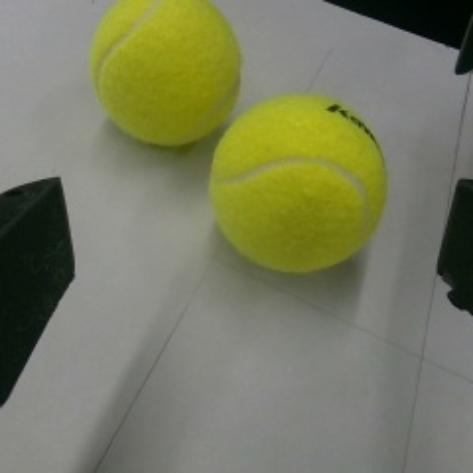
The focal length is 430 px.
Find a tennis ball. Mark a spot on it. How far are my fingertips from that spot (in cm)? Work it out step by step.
Where the fingertips would meet: at (247, 218), depth ≈ 10.8 cm
Tennis ball: at (296, 186), depth ≈ 13.5 cm
Ahead = object depth - fingertip depth = 13.5 - 10.8 = 2.7 cm
Right of the fingertips ≈ 1.7 cm
Down from the fingertips ≈ -1.1 cm
Distance = √(ahead² + right² + down²) = √(2.7² + 1.7² + (-1.1)²) = 3.4 cm
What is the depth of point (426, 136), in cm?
25.0
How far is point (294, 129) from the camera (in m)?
0.138
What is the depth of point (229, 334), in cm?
16.3
